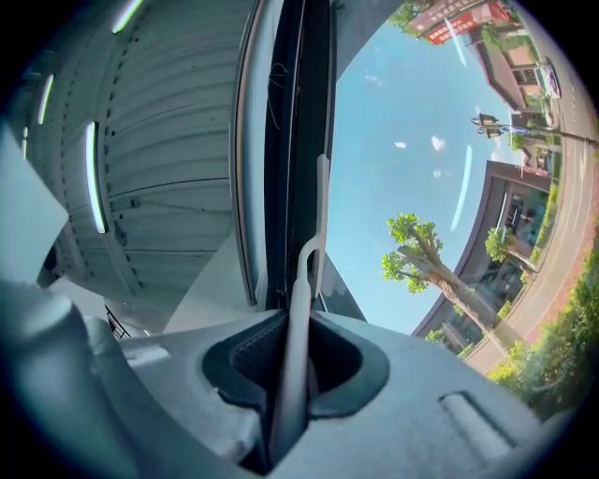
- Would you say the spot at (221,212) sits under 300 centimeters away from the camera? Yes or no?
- yes
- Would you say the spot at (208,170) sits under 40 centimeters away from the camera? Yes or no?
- no
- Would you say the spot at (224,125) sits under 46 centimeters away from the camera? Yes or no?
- no
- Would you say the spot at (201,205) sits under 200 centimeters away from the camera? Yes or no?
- yes
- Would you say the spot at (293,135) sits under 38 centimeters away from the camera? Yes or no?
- yes
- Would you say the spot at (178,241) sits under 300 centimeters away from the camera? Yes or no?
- yes
